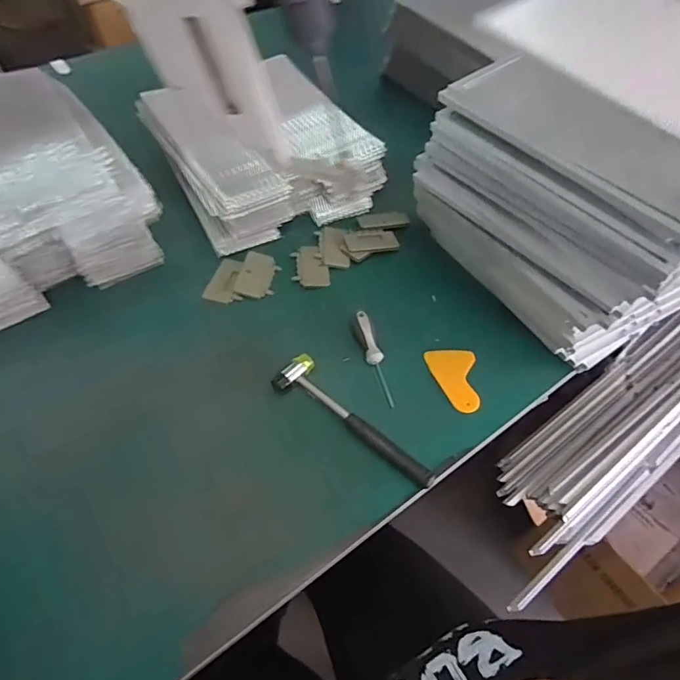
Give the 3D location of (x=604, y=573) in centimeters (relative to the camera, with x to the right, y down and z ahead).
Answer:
(44.4, 39.4, 78.8)

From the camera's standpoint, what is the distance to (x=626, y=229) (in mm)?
508

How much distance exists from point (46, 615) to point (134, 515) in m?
0.141

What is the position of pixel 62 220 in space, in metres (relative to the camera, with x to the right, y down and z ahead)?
(-0.300, -0.126, 0.572)

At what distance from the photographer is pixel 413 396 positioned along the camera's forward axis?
71.6cm

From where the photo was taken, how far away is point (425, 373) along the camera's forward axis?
715mm

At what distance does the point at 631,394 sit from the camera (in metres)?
0.871

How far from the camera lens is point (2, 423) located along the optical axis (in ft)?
1.879

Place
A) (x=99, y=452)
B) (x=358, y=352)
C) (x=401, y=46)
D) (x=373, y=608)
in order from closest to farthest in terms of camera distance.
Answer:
1. (x=373, y=608)
2. (x=99, y=452)
3. (x=358, y=352)
4. (x=401, y=46)

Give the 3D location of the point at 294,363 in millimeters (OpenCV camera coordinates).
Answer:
(-60, 36, 673)

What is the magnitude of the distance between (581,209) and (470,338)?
236 millimetres

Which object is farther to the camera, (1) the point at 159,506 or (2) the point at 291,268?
(2) the point at 291,268

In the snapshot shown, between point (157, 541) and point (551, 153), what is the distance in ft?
2.189

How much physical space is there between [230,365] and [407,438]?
28.4 cm

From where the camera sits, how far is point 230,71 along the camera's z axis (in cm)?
34.6

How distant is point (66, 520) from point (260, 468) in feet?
0.826

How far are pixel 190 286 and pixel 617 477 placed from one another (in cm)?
72.2

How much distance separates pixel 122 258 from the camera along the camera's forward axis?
0.736 meters

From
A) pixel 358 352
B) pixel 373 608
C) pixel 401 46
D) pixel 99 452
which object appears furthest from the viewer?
pixel 401 46

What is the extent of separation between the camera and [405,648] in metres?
0.516

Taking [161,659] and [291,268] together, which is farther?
[291,268]

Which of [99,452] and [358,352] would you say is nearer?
[99,452]

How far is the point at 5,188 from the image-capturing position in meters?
0.583
